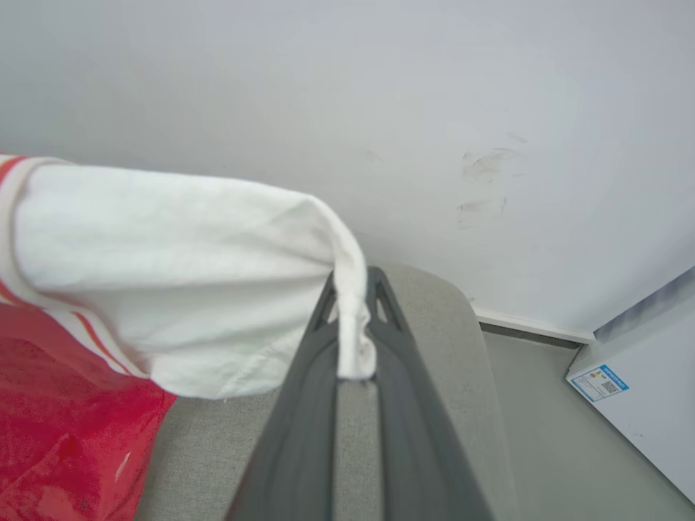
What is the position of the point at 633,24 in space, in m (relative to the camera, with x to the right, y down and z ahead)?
(0.352, -0.291, 0.407)

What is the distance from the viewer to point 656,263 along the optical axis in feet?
2.297

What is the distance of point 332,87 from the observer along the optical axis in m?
0.495

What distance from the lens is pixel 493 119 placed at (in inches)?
20.16

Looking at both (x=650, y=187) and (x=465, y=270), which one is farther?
(x=465, y=270)

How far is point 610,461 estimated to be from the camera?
77.8 cm

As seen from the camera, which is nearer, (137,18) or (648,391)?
(137,18)

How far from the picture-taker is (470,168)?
1.884ft

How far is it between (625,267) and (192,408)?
833 mm

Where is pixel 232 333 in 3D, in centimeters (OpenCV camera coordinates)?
(-5.0, 3.2, 15.4)

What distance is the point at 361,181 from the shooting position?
60.7cm

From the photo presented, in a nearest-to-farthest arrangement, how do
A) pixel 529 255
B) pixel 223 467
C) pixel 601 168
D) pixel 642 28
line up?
pixel 223 467 → pixel 642 28 → pixel 601 168 → pixel 529 255

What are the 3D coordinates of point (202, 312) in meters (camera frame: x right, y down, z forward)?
(-0.062, 0.022, 0.152)

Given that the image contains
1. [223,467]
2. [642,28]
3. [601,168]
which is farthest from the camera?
[601,168]

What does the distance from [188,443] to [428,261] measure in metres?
0.556

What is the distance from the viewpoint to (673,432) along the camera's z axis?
73.6 centimetres

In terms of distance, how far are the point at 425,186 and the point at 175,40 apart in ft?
1.393

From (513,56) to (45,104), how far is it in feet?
2.285

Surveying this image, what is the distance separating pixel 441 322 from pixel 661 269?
1.928ft

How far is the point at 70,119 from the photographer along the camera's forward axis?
1.817ft

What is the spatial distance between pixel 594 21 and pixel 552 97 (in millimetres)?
97

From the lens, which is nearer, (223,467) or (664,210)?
(223,467)

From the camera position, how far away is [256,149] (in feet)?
1.882
